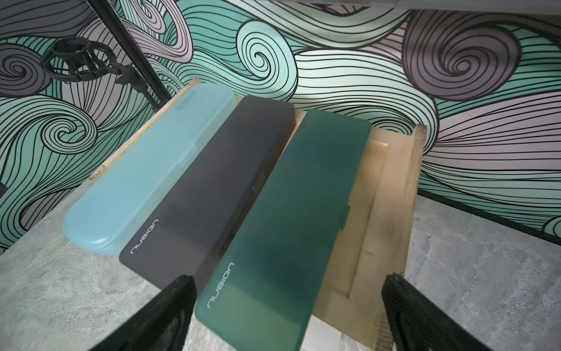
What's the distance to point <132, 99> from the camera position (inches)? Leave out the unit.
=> 23.8
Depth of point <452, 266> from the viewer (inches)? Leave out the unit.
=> 12.7
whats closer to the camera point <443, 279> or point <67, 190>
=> point <443, 279>
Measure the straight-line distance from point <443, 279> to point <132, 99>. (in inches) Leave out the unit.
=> 33.9
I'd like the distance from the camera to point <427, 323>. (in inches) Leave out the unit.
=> 2.7
